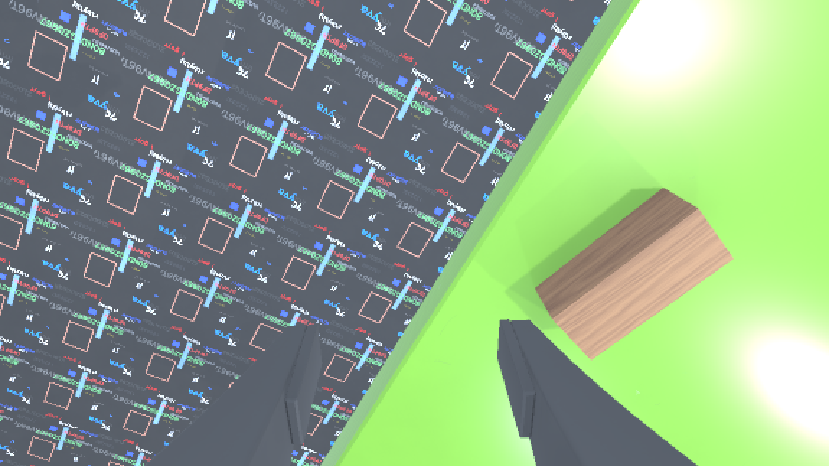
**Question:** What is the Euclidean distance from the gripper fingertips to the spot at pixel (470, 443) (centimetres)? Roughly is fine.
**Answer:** 22 centimetres.

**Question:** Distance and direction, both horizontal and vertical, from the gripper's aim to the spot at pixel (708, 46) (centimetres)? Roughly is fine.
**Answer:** 14 centimetres to the right, 6 centimetres up.

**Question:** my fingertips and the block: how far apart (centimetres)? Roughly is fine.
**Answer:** 16 centimetres.

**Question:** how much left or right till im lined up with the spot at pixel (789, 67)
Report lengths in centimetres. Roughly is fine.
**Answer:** 18 centimetres to the right.

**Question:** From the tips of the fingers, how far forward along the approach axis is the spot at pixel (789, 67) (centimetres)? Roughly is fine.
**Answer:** 15 centimetres.

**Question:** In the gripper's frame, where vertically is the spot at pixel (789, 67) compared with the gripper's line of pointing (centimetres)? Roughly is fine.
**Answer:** 5 centimetres up.

